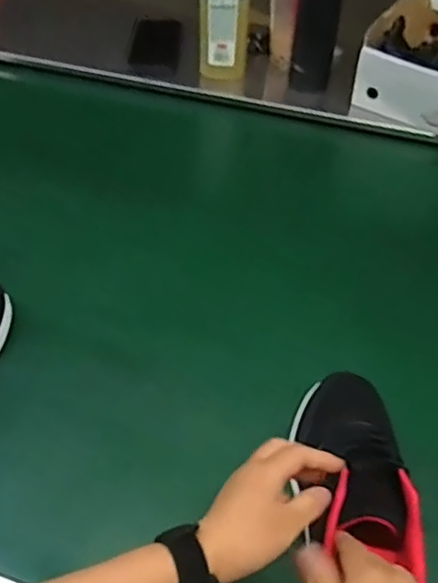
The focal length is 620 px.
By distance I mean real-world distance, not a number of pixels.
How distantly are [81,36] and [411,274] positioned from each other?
167.7 cm

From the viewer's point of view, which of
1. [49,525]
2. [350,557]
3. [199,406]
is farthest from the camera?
[199,406]

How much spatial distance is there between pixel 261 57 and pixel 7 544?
2.994 feet

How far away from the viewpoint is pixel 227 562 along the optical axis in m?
0.39

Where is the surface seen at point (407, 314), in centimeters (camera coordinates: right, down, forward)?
(26.0, 3.4, 88.4)

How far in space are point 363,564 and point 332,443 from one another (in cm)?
12.4

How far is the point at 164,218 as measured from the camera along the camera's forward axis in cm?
88.1

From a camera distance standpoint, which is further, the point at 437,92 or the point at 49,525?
the point at 437,92

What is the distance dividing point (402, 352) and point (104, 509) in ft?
1.57

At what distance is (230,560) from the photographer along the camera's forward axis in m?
0.39

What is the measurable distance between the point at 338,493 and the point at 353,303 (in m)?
0.45

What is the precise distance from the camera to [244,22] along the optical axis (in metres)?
1.01

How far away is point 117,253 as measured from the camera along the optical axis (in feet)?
2.79

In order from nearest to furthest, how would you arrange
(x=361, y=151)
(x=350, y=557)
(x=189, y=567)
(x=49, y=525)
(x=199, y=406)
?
(x=189, y=567)
(x=350, y=557)
(x=49, y=525)
(x=199, y=406)
(x=361, y=151)

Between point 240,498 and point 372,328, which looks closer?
point 240,498

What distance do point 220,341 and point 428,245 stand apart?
32.3 cm

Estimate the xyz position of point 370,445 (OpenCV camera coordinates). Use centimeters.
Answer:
(12.9, 13.2, 52.9)

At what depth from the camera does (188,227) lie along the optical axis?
2.945 ft

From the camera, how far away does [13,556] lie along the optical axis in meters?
0.56

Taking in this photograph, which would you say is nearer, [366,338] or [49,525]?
[49,525]

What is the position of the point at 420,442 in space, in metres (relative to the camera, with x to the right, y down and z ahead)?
(0.257, 0.196, 0.798)

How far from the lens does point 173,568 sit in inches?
14.84

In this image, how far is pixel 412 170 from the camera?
97.1cm
